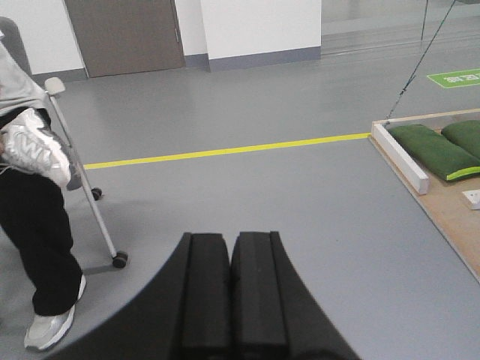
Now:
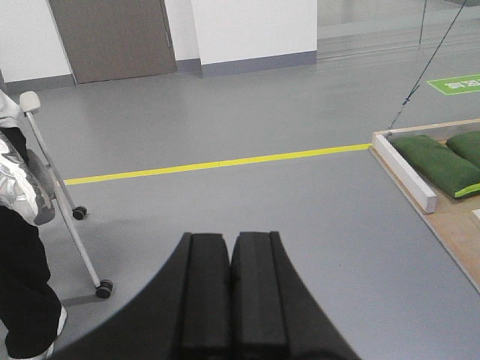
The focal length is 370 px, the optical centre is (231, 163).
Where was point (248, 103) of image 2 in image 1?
[254, 96]
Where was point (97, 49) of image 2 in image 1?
[109, 44]
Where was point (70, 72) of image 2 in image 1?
[83, 66]
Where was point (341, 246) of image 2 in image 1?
[339, 223]
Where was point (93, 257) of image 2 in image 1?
[109, 233]
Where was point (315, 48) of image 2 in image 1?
[319, 44]
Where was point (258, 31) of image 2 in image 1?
[264, 27]
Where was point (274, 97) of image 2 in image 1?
[279, 90]
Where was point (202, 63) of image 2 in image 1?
[210, 58]
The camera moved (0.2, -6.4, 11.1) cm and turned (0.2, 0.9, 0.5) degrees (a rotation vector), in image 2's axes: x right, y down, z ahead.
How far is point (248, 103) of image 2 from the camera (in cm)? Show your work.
Match in image 1: (254, 96)
Lens distortion: small
Corrected for the turn = (254, 96) rotated by (-0.2, -0.9, -0.5) degrees = (248, 97)
Shift in y = 97 - 103 = -6 px, too small to triangulate
Depth: about 261.8 cm
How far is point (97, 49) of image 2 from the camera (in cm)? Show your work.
Match in image 1: (109, 44)
Lens distortion: small
Corrected for the turn = (109, 44) rotated by (-0.2, -0.9, -0.5) degrees = (102, 46)
Shift in x = 102 - 97 = 5 px, too small to triangulate
Depth: about 335.1 cm
